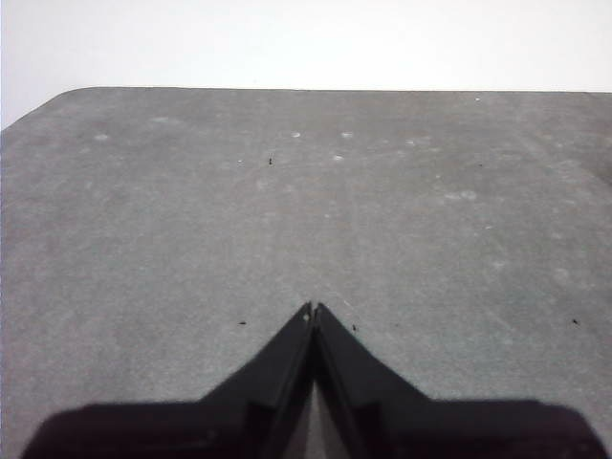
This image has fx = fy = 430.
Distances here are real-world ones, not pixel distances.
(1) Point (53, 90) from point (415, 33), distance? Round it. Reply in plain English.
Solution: The distance is about 57 cm.
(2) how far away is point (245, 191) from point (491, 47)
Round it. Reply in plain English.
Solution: Close to 49 cm.
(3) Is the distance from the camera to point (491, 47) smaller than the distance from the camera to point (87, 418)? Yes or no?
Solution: No
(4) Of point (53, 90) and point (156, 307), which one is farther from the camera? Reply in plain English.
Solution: Farther: point (53, 90)
